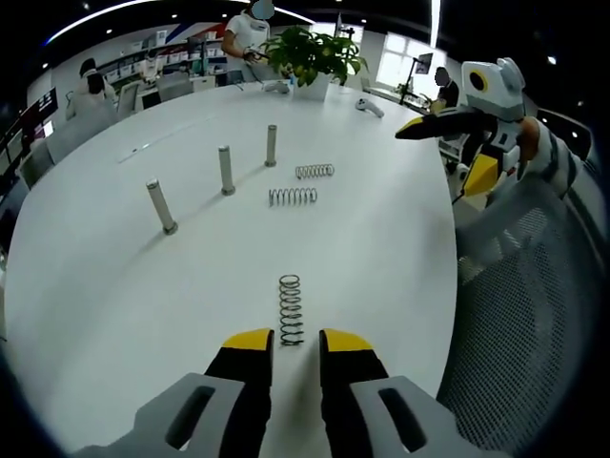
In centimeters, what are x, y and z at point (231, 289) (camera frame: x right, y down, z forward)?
(-5.3, 4.0, 14.5)

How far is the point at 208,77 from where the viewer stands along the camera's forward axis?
7.076 feet

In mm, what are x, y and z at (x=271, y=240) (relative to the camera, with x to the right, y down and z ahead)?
(-27, 3, 181)

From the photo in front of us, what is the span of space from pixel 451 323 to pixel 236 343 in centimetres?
18.8

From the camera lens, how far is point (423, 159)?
40.2cm

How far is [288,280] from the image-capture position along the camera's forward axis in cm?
15.8

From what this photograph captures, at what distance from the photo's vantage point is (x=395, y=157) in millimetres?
362

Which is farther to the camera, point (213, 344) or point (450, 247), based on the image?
point (450, 247)

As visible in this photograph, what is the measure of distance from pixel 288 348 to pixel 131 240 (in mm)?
188

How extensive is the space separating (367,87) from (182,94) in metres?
2.977

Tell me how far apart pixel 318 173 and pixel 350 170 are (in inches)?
2.38

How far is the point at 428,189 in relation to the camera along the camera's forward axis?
0.977 feet

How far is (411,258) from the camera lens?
0.617ft

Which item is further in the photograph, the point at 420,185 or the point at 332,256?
the point at 420,185

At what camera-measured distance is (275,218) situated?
201 mm

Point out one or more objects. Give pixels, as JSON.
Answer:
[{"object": "potted plant", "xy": [311, 57]}, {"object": "mesh chair", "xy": [535, 304]}]

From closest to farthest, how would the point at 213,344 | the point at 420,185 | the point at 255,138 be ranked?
the point at 213,344
the point at 420,185
the point at 255,138

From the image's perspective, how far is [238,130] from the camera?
0.359 meters
